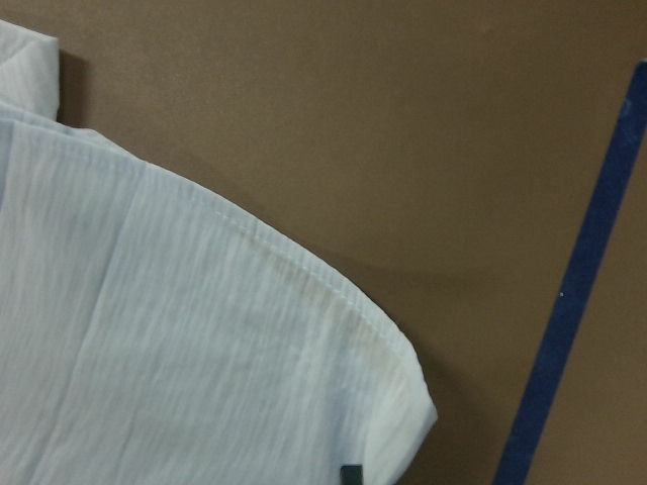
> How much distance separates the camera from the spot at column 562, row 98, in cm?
It's about 17.1 cm away.
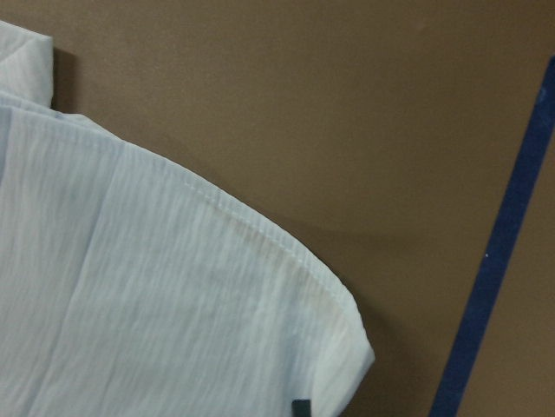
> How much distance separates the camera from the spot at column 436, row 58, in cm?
It's about 17.5 cm away.
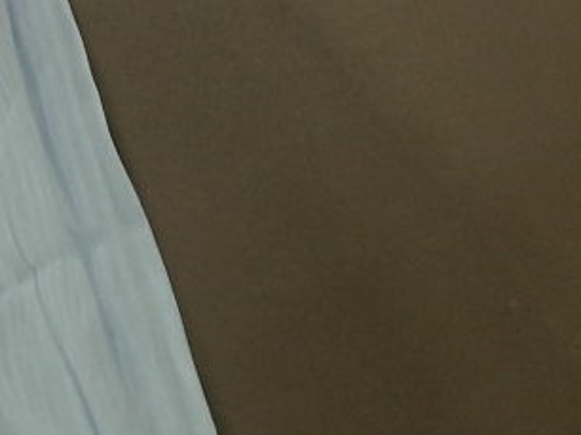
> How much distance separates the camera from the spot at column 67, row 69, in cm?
It's about 24.5 cm away.
